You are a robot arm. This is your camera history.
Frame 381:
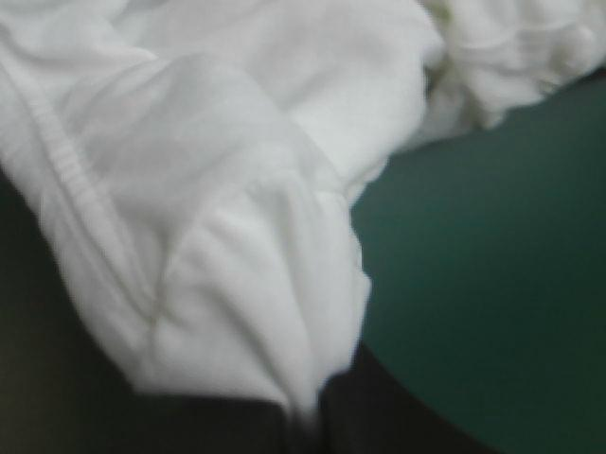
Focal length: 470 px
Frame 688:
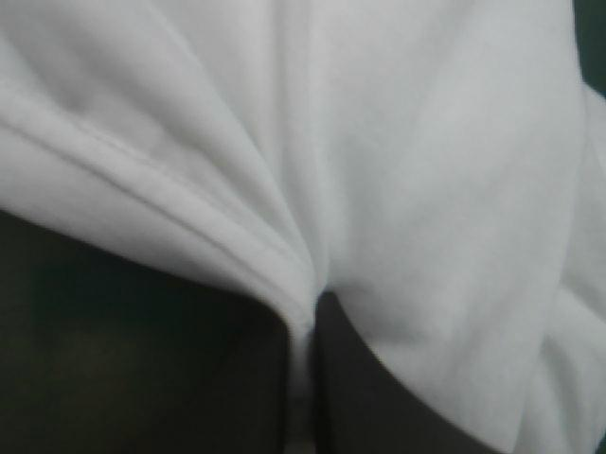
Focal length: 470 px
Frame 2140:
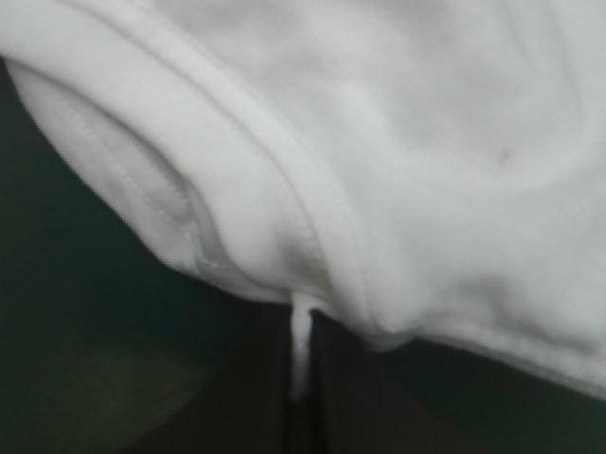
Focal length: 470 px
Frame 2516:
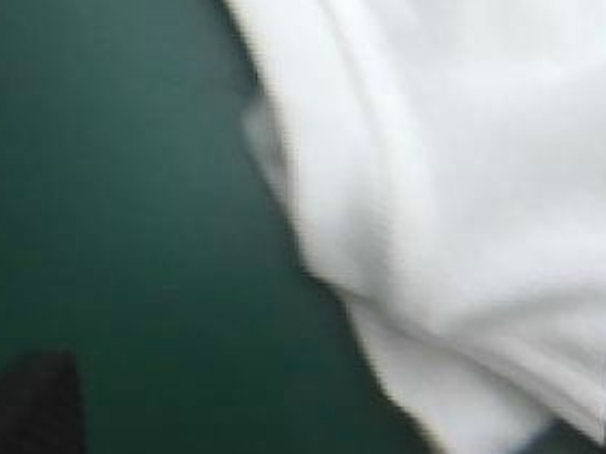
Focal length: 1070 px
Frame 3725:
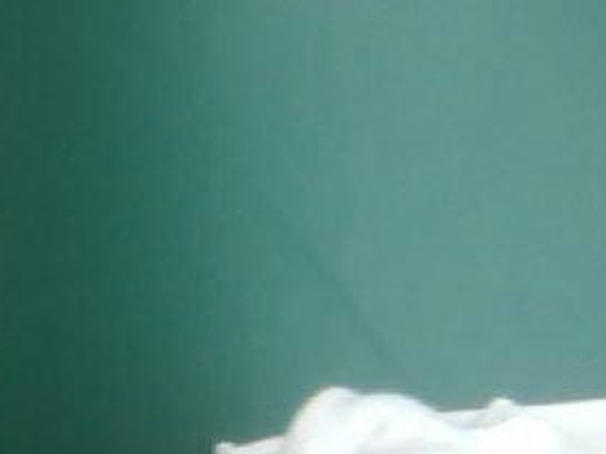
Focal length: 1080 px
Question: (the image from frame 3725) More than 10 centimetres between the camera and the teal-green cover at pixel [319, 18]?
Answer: yep

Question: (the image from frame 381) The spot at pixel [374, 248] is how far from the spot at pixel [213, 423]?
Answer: The Euclidean distance from the spot at pixel [213, 423] to the spot at pixel [374, 248] measures 14 centimetres.

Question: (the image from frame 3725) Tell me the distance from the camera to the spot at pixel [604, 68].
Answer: The spot at pixel [604, 68] lies at roughly 26 centimetres from the camera.

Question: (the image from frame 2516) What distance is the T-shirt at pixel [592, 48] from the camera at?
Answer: Looking through the camera, the T-shirt at pixel [592, 48] is about 24 centimetres away.

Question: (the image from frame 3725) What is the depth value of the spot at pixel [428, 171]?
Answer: The spot at pixel [428, 171] sits 25 centimetres from the camera.

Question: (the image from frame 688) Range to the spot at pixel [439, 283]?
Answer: Looking through the camera, the spot at pixel [439, 283] is about 12 centimetres away.

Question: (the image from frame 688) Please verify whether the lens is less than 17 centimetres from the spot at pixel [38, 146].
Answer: yep

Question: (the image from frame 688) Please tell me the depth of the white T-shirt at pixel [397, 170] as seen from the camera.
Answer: The estimated depth of the white T-shirt at pixel [397, 170] from the camera is 12 centimetres.

